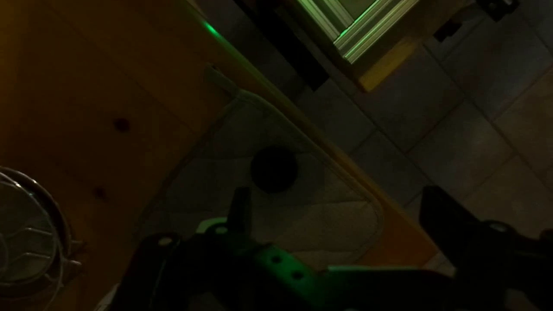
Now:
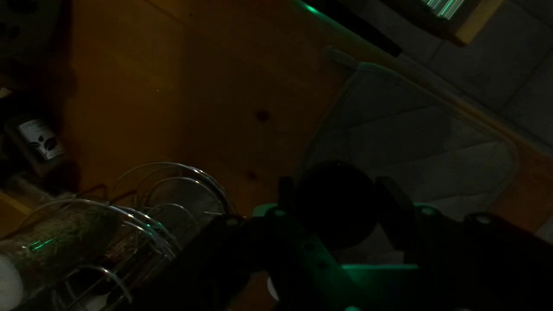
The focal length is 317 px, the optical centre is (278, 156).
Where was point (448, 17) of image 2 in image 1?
[351, 61]
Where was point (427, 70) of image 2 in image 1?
[351, 101]
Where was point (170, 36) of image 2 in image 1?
[11, 1]
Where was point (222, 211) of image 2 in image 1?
[52, 231]
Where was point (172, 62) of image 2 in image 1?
[11, 34]
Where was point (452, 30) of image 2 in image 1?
[356, 75]
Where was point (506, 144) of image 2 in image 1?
[375, 205]
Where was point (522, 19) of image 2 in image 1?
[437, 74]
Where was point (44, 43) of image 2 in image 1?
out of view
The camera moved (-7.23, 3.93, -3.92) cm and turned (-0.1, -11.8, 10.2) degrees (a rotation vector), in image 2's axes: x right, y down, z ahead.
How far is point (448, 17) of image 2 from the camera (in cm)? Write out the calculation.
Same point in image 1: (351, 61)
Lens distortion: small
With the camera's turn undone = (351, 61) rotated by (0.1, 11.8, -10.2) degrees = (404, 36)
Shift in x = 404 − 448 = -44 px
Pixels from centre = 404 − 278 = 126 px
Depth = (focal length × move right − pixels from centre × move ahead) / shift = (317 × (-7.23) − 126 × (-3.92)) / (-44) = (-2291.91 − (-493.92)) / (-44) = -1797.99 / (-44) = 40.9 cm
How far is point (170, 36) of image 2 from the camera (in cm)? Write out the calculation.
Same point in image 1: (11, 1)
Lens distortion: small
With the camera's turn undone = (11, 1) rotated by (0.1, 11.8, -10.2) degrees = (88, 59)
Shift in x = 88 − 170 = -82 px
Pixels from centre = 88 − 278 = -190 px
Depth = (focal length × move right − pixels from centre × move ahead) / shift = (317 × (-7.23) − (-190) × (-3.92)) / (-82) = (-2291.91 − 744.8) / (-82) = -3036.71 / (-82) = 37.0 cm
